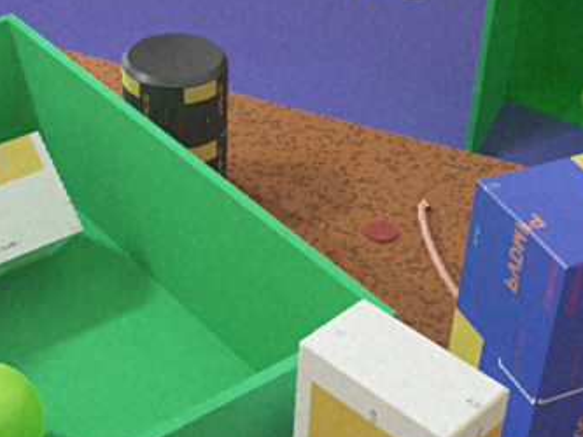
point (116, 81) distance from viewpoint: 1.016 meters
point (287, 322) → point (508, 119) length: 2.001 meters
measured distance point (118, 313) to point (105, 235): 0.085 meters
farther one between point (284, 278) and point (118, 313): point (118, 313)
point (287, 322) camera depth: 0.681 meters
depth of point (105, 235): 0.838 meters
